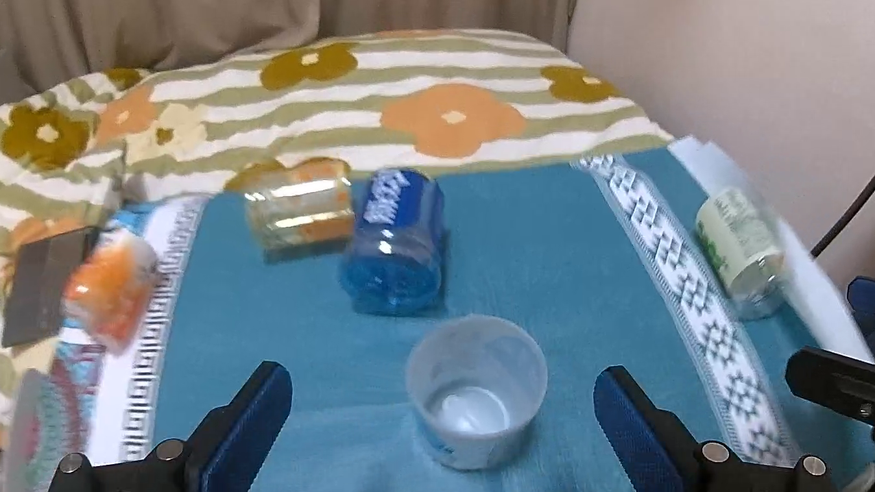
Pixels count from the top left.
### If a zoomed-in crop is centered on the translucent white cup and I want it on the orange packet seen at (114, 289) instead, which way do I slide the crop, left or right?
left

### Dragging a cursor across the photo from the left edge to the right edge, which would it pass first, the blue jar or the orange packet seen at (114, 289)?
the orange packet

